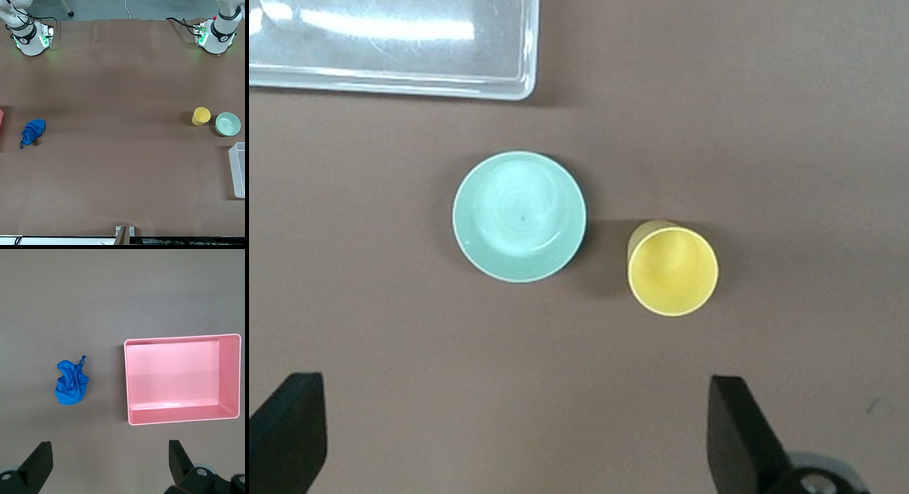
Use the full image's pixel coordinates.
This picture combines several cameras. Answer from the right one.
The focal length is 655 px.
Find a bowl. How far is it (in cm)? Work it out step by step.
Pixel: (520, 217)
Opposite edges: (451, 217), (586, 217)
Apparent size = 586 - 451 = 135 px
Real size: about 12.4 cm
Distance from the camera = focal length * real size / apparent size = 655 * 12.4 / 135 = 60.2 cm
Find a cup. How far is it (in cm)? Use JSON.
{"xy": [670, 271], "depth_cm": 59.7}
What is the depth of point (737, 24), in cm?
60.9
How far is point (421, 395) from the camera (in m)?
0.652
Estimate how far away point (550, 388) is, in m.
0.653
